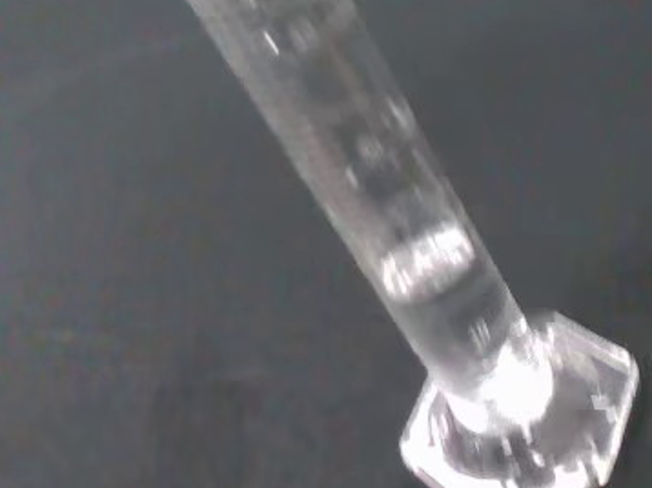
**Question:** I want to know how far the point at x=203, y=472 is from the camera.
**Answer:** Somewhere near 12.6 inches.

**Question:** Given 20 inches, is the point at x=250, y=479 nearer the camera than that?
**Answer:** Yep.

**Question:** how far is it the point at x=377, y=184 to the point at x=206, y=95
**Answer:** Estimated: 11.2 inches.

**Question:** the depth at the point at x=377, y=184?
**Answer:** I'd estimate 8.7 inches.

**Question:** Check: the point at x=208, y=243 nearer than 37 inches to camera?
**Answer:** Yep.

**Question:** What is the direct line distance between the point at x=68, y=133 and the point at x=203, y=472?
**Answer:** Looks like 10.1 inches.

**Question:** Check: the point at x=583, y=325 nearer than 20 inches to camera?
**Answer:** Yep.

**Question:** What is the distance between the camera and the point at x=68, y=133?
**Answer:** About 20.9 inches from the camera.

